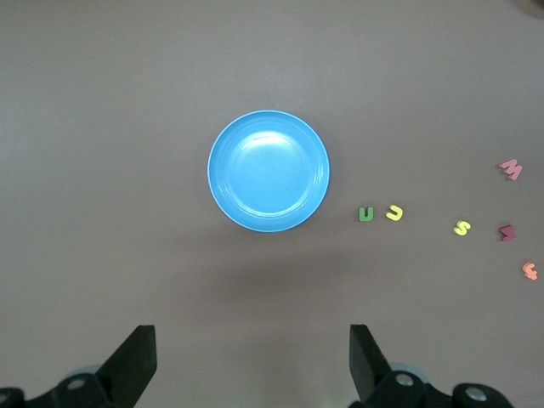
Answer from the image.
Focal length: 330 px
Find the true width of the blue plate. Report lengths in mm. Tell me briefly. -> That'd be about 196 mm.
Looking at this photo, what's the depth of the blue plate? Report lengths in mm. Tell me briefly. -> Around 550 mm.
